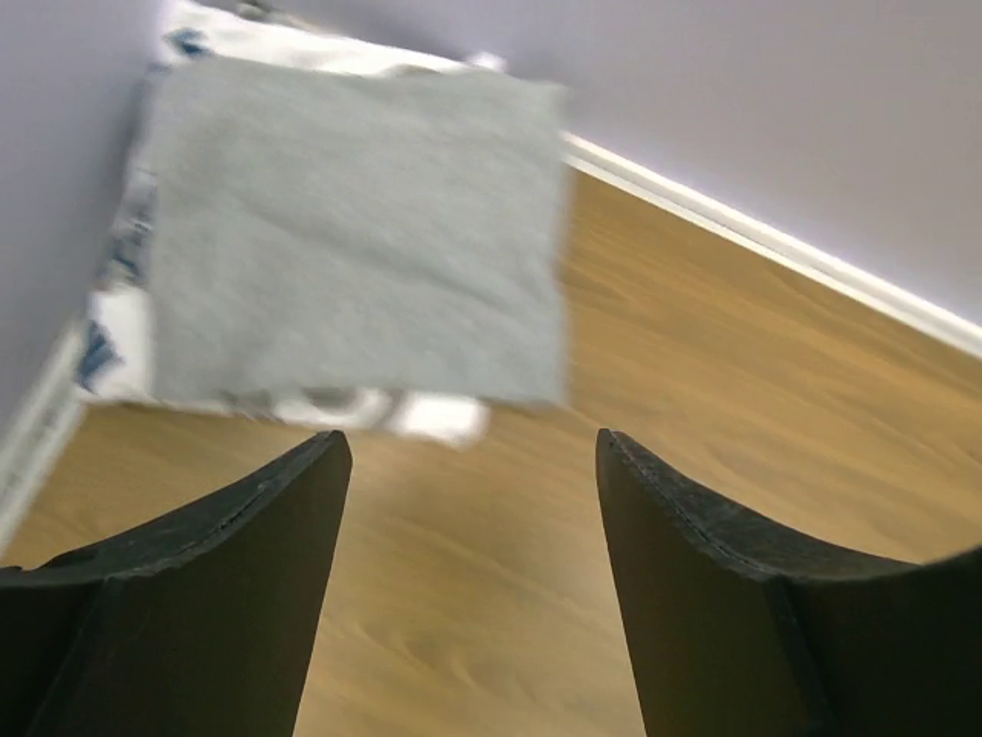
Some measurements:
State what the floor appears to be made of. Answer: Wood or wood-look laminate
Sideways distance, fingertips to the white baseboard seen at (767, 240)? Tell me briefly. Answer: Close to 0.197 m right.
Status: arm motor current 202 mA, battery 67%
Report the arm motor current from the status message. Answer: 202 mA
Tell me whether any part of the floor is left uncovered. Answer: Yes, much of it is.
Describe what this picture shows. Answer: Two dark gripper fingers are in front of a grey cloth draped over something white and blue in the corner of a room with a brown floor and pale walls.
